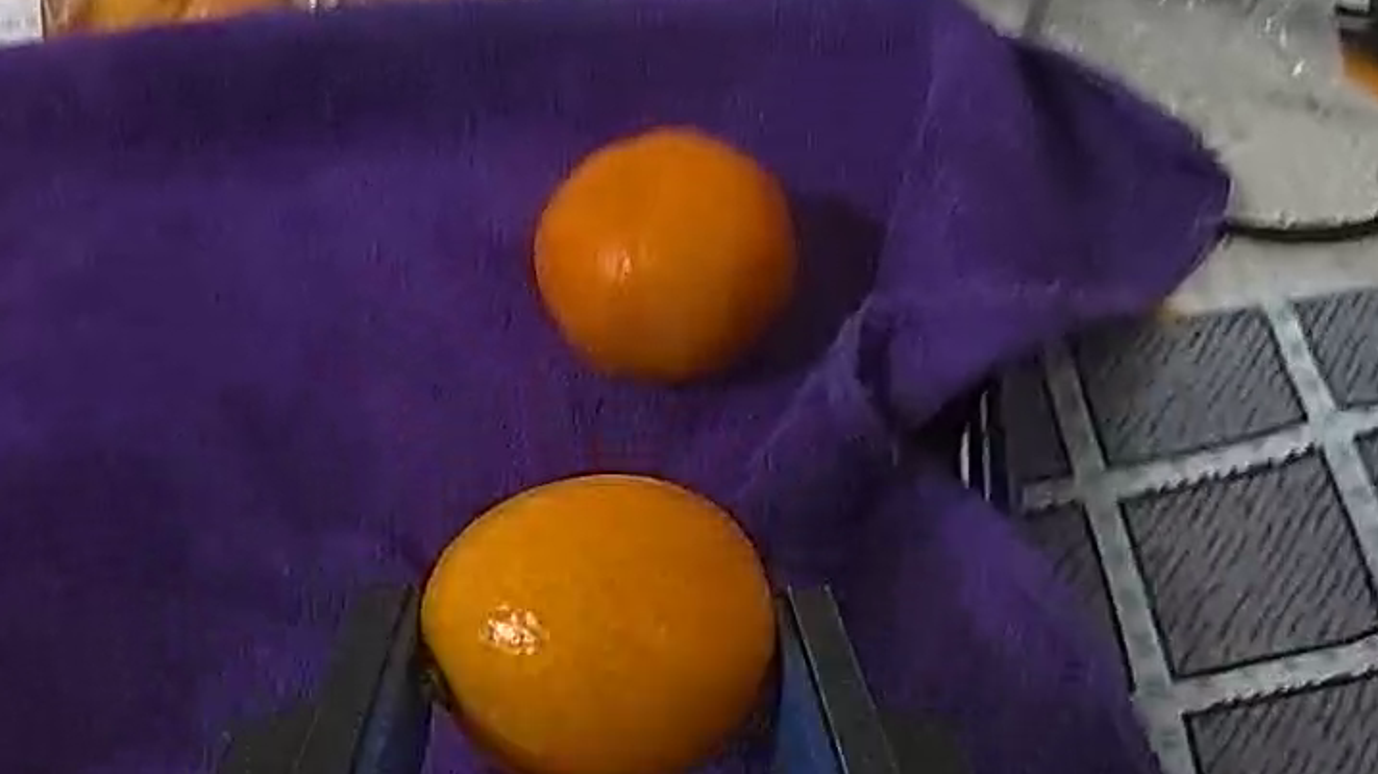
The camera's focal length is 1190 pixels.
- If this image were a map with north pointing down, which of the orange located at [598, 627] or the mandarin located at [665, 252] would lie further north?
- the orange
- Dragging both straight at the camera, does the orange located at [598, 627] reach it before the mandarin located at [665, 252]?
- yes
